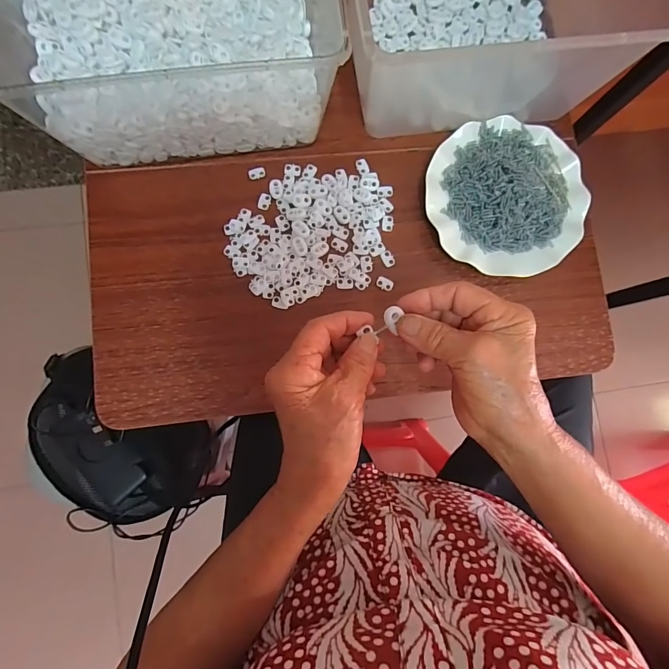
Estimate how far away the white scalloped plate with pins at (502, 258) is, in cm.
44.4
